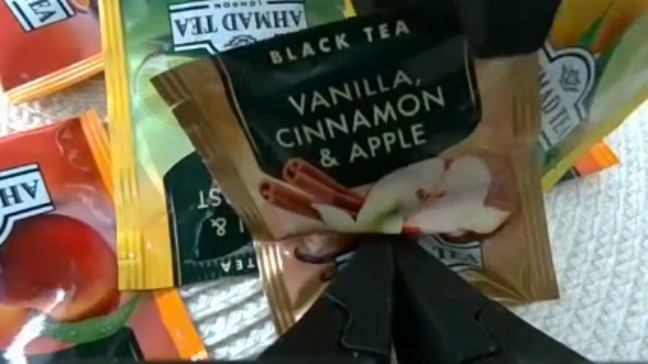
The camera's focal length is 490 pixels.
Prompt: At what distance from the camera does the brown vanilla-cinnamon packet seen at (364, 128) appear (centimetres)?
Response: around 8.7 cm

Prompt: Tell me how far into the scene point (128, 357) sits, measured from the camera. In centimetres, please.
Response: around 9.3 cm

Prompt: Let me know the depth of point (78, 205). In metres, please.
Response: around 0.102 m

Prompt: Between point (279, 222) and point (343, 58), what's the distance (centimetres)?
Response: around 3.5 cm

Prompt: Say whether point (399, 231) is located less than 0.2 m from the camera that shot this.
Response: yes

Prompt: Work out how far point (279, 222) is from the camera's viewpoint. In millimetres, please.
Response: around 97 mm

